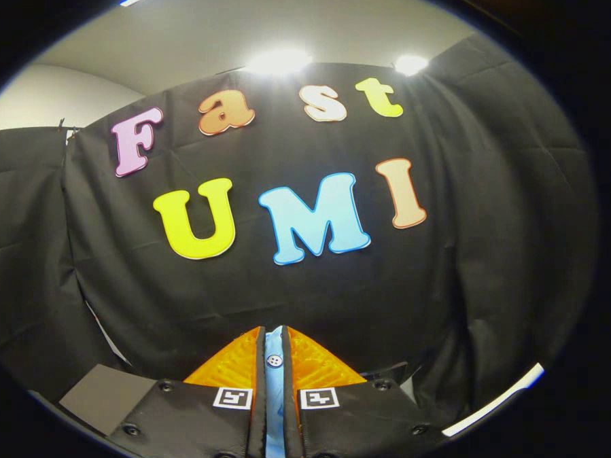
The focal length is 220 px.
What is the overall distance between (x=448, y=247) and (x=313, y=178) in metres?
0.682

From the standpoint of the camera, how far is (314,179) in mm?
791

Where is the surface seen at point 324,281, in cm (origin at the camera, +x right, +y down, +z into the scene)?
(7.4, 22.4, 80.9)

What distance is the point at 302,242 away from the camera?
80.4 centimetres

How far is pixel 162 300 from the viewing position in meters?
0.713

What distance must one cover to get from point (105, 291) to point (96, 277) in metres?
0.074

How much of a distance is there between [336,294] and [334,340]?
9.51 inches

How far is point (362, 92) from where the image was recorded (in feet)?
2.625

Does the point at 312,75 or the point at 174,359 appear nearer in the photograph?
the point at 174,359

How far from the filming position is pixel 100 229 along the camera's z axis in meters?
0.605

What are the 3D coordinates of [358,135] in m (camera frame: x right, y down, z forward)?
(0.219, -0.425, 0.799)

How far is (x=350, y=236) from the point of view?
80.8 cm

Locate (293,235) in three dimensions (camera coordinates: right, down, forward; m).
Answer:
(-0.043, 0.026, 0.796)

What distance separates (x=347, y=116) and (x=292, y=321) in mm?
972

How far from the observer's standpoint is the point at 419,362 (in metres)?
0.873

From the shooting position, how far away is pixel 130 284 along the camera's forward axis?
25.78 inches

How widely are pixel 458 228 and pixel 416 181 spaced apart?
300mm

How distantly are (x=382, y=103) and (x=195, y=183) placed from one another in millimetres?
896

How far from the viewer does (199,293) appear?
0.764 metres
